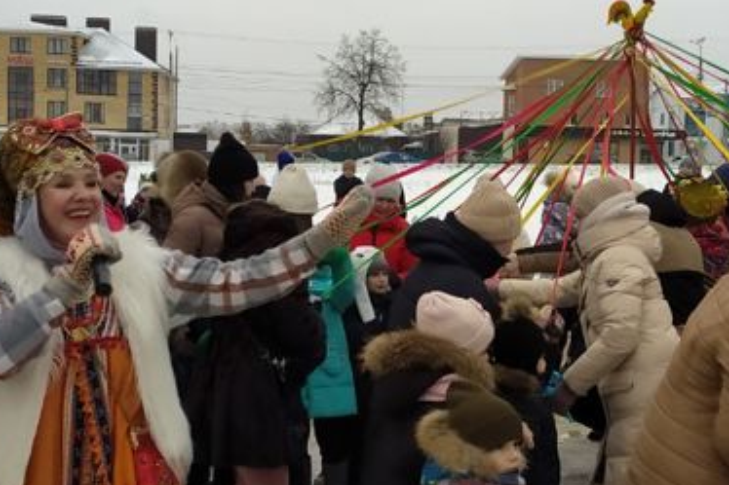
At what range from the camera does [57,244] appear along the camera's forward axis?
257 centimetres

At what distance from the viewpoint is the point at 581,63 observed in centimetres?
505

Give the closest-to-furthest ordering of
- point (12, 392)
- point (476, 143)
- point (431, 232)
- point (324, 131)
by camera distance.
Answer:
point (12, 392), point (431, 232), point (476, 143), point (324, 131)

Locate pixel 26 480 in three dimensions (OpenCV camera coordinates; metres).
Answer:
(-0.75, 0.53, 2.44)

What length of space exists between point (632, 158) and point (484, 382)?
2.69 m

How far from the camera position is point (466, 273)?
143 inches

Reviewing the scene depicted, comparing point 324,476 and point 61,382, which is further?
point 324,476

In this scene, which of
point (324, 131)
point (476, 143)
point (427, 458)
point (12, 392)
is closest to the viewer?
point (12, 392)

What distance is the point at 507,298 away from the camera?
384 cm

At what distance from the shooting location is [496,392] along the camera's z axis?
315 centimetres

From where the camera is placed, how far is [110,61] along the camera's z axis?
58225 mm

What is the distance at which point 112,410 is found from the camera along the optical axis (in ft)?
8.22

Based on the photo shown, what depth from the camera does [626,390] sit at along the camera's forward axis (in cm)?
398

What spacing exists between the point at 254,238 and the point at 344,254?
1.11 metres

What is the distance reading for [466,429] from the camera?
8.54 feet

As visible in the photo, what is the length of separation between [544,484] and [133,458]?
1.38 m

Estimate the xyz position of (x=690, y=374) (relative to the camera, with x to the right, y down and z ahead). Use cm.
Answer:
(96, 39, 295)

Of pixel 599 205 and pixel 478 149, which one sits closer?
pixel 599 205

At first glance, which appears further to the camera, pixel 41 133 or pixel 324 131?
pixel 324 131

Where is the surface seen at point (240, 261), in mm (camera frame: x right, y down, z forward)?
(-326, 49, 2811)

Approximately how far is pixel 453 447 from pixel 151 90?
58531mm

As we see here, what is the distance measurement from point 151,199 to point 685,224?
3.19 metres

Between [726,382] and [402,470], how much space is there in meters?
0.93
